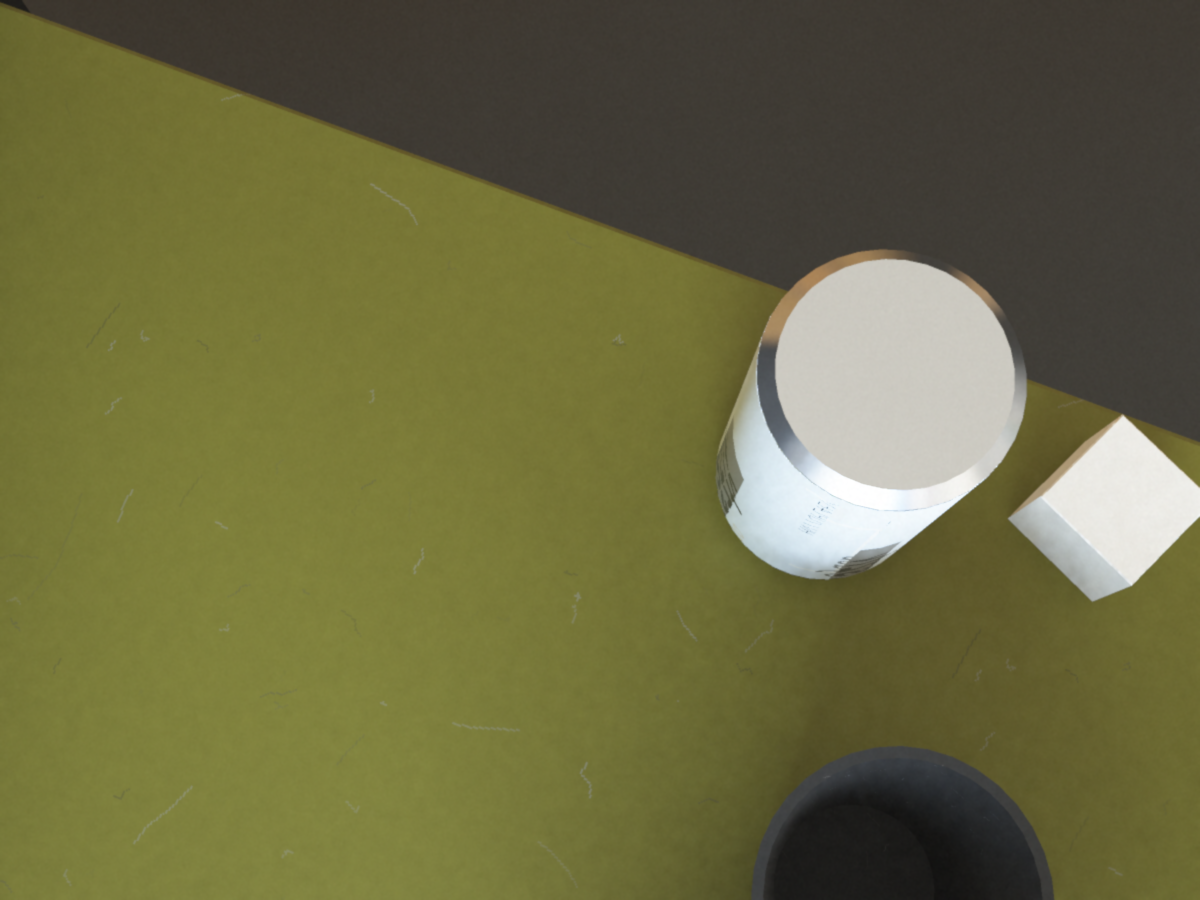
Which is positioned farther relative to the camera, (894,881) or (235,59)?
(235,59)

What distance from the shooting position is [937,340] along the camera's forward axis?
14.96 inches

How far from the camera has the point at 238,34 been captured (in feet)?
4.292

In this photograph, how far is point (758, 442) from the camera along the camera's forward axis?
39.6cm

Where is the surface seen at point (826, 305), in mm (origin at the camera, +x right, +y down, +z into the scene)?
(55, -35, 381)

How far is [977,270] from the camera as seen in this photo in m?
1.272

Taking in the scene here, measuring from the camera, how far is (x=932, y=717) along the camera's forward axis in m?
0.480

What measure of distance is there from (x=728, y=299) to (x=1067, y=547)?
13.2 centimetres

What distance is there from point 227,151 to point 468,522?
0.489 ft

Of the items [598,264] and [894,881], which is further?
[598,264]

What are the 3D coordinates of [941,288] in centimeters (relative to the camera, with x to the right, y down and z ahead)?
(8.3, -3.9, 38.3)

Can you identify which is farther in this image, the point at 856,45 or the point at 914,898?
the point at 856,45

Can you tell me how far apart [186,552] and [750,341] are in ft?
0.625

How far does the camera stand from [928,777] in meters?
0.418

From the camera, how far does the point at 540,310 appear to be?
508 mm

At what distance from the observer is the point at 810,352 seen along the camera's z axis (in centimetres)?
37.9

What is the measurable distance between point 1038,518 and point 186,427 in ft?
0.873
